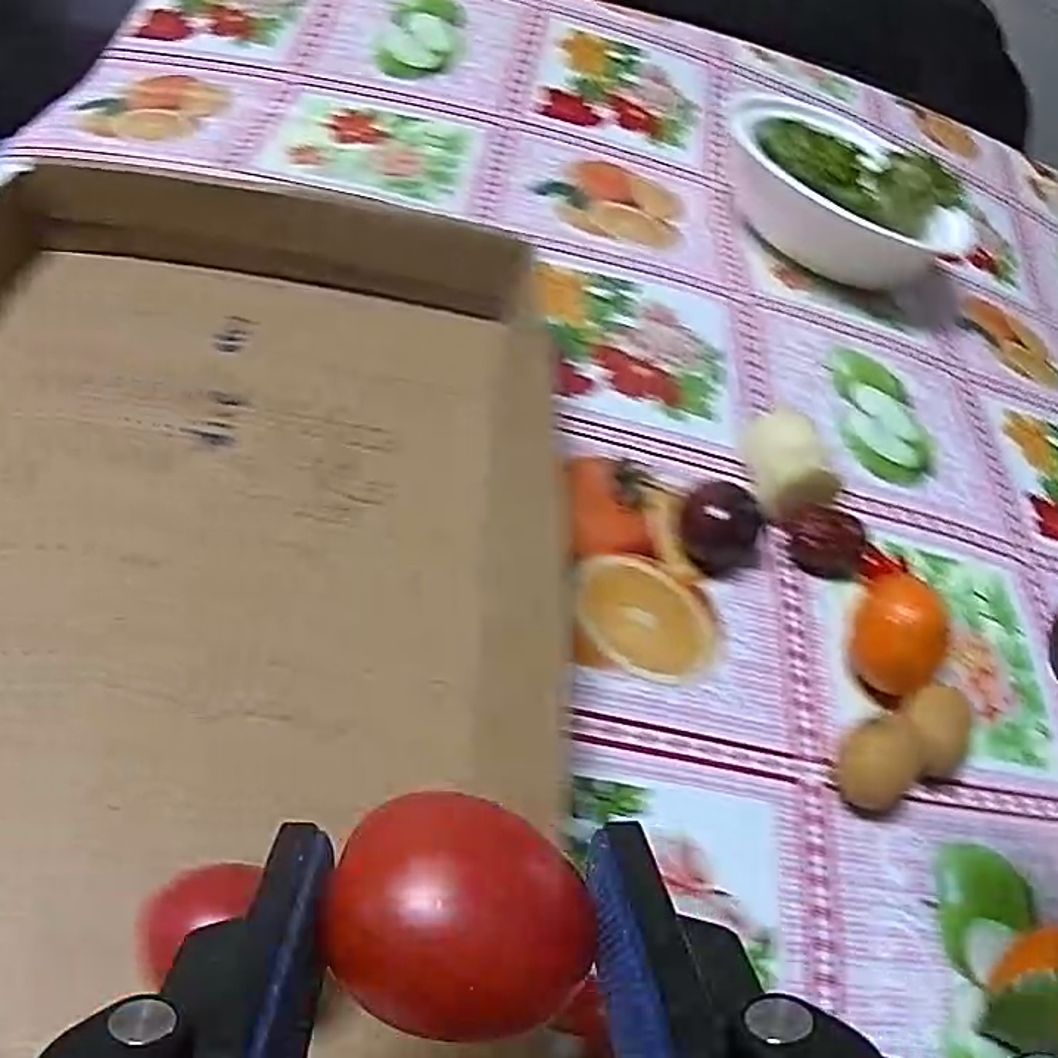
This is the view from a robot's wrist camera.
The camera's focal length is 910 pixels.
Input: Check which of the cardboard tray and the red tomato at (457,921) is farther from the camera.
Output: cardboard tray
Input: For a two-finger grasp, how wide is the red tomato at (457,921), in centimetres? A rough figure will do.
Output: 3
